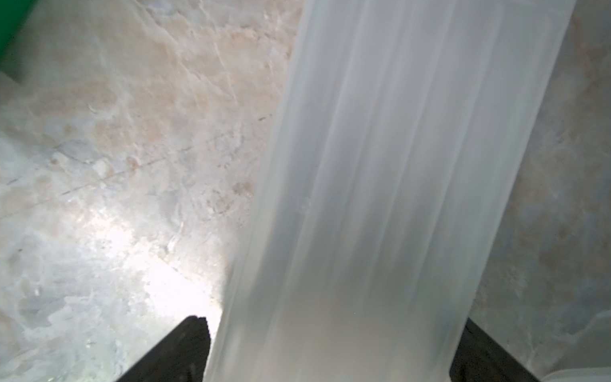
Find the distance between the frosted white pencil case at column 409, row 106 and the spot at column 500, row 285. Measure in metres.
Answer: 0.074
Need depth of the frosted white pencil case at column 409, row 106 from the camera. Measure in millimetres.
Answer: 96
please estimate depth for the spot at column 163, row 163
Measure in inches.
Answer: 4.2
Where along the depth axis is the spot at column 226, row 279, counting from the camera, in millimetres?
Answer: 111
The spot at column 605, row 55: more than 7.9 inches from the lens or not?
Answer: no
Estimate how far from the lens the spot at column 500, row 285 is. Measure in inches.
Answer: 4.1
